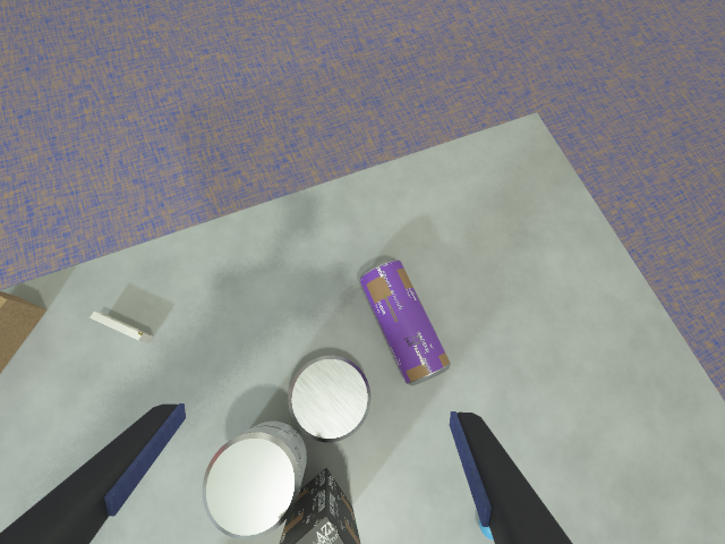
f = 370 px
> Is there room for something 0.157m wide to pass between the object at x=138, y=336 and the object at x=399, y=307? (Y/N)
Y
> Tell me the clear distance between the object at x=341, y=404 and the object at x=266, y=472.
0.006m
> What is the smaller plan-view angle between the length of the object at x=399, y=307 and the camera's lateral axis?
66 deg
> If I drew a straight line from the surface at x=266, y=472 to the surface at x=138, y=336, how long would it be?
0.208m
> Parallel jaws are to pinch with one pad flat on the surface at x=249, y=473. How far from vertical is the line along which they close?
0 deg
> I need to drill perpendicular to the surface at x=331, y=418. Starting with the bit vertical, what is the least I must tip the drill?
0 deg
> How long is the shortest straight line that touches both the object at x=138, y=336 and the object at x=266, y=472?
0.147m
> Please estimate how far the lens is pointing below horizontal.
72 deg
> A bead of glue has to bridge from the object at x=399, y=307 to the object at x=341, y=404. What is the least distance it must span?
0.037m
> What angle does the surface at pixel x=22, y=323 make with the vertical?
0 deg
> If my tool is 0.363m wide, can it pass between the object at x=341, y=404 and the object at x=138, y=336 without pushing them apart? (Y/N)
N
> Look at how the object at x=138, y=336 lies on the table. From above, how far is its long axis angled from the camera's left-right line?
23 deg
